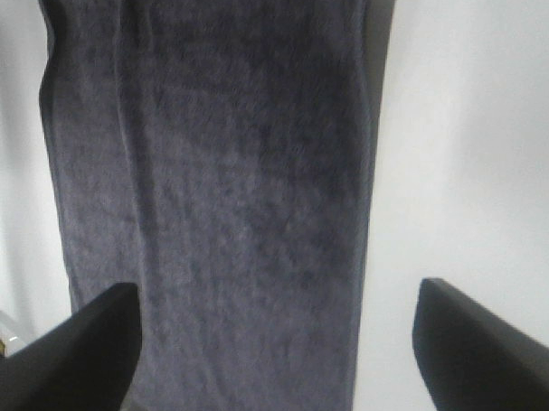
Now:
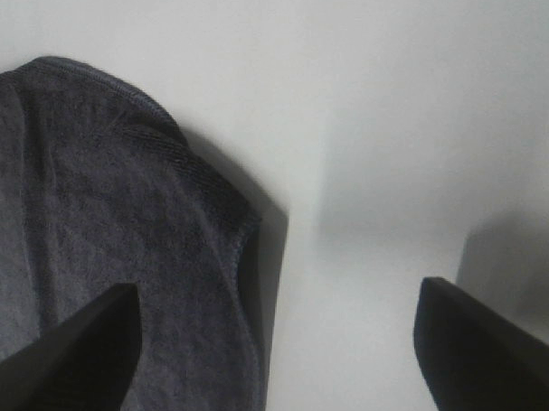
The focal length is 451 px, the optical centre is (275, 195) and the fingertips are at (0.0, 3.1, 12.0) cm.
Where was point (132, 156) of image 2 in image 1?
out of view
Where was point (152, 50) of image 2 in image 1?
out of view
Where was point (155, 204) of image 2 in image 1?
[263, 18]
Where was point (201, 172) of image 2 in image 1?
out of view
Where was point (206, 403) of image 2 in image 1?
[316, 191]
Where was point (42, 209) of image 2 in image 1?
[137, 77]
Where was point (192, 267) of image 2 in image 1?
[300, 67]
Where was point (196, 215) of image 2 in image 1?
[309, 6]
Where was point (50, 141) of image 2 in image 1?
[149, 0]
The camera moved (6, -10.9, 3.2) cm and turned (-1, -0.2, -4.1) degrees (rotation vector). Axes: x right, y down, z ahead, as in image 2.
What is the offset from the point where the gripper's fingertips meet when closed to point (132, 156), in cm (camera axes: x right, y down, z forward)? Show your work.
Match in image 1: out of view, so can't triangulate
Depth ≈ 22.1 cm
Right of the camera = (x - centre x) · depth / focal length = (132 - 275) · 22.1 / 451 = -7.0 cm
Down from the camera = (y - centre y) · depth / focal length = (156 - 195) · 22.1 / 451 = -1.9 cm
From the fingertips = (right, down, depth) - fingertips = (-7.0, -1.9, 22.1) - (0.0, 3.1, 12.0) = (-7.0, -5.0, 10.1) cm
Between the fingers? no
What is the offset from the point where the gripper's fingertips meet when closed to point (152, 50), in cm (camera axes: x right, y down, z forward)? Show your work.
Match in image 1: out of view, so can't triangulate
Depth ≈ 20.9 cm
Right of the camera = (x - centre x) · depth / focal length = (152 - 275) · 20.9 / 451 = -5.7 cm
Down from the camera = (y - centre y) · depth / focal length = (50 - 195) · 20.9 / 451 = -6.7 cm
From the fingertips = (right, down, depth) - fingertips = (-5.7, -6.7, 20.9) - (0.0, 3.1, 12.0) = (-5.7, -9.8, 8.9) cm
Between the fingers? no
